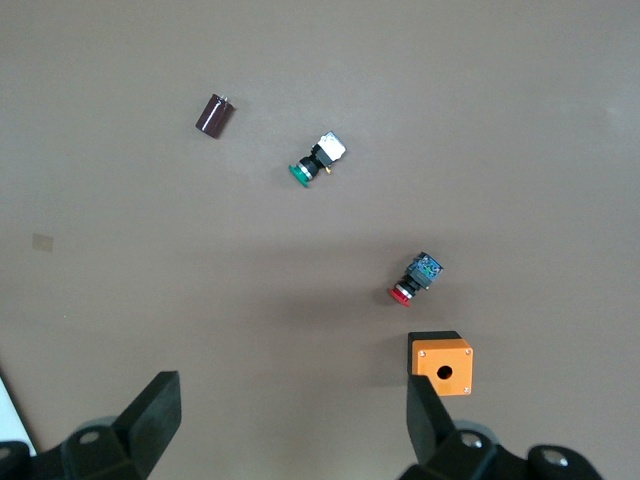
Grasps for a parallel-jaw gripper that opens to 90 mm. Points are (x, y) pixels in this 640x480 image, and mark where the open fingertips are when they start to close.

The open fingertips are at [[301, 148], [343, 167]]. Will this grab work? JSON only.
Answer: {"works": true}

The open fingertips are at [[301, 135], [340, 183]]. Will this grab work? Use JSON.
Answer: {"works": true}

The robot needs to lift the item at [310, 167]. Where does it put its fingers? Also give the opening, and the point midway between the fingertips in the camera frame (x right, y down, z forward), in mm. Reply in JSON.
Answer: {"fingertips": [[304, 145], [333, 177]], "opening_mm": 60, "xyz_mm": [-5, -112, 544]}

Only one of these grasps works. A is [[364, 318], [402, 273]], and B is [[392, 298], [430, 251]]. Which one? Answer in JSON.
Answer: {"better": "B", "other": "finger_hits_object"}

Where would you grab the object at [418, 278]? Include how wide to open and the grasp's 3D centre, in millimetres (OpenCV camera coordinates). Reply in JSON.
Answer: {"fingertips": [[398, 267], [430, 288]], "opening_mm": 59, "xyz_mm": [136, 54, 573]}

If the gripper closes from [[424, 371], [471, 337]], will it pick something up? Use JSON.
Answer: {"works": true}

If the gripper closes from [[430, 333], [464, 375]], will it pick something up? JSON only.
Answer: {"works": false, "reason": "finger_hits_object"}

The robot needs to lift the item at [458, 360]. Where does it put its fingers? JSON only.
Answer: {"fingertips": [[424, 373], [452, 330]]}

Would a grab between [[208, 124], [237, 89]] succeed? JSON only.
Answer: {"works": false, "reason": "finger_hits_object"}

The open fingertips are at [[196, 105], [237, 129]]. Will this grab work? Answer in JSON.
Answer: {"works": true}

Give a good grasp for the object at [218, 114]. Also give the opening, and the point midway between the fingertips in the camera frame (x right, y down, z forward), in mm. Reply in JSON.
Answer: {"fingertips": [[201, 107], [232, 127]], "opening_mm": 50, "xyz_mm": [-146, -172, 534]}

